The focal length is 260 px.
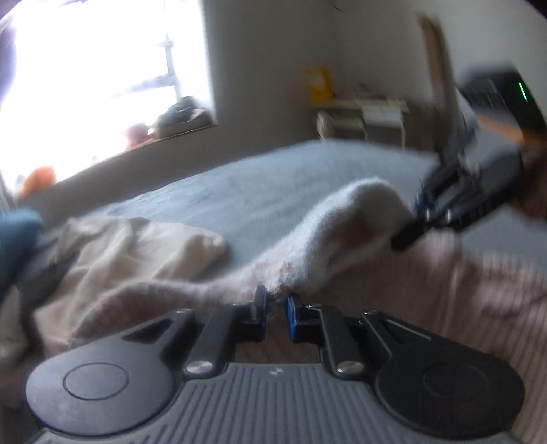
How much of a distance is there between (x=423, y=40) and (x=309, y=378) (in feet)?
7.52

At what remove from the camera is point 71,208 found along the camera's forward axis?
1.26 m

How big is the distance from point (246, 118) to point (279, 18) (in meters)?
0.96

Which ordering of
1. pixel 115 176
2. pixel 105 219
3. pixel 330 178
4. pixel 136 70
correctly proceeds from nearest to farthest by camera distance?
pixel 105 219 < pixel 330 178 < pixel 115 176 < pixel 136 70

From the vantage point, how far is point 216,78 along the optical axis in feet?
4.97

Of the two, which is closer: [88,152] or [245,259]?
[245,259]

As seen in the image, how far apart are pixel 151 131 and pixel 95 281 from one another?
178.2 centimetres

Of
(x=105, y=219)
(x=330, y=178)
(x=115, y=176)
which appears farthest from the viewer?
(x=115, y=176)

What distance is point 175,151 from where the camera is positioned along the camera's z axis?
1.57m

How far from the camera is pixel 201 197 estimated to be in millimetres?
701

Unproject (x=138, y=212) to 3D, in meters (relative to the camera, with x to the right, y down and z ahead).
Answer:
(-0.417, -0.059, 0.687)

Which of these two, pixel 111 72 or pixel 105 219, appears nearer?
pixel 105 219

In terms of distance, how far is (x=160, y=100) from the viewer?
1.95 metres

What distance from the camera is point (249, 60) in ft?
5.16

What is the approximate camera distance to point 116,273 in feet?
1.11

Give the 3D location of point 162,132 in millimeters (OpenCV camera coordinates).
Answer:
(-812, -712, 1591)

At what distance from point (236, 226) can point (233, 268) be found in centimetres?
13.9

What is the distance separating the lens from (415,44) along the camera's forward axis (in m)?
1.38

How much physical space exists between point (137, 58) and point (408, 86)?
2.40 m

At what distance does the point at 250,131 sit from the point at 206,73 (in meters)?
0.56

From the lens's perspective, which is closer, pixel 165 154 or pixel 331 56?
pixel 165 154

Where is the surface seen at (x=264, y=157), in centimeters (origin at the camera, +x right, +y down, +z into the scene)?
(-5.3, -31.9, 105.7)

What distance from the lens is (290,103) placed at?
1.85m
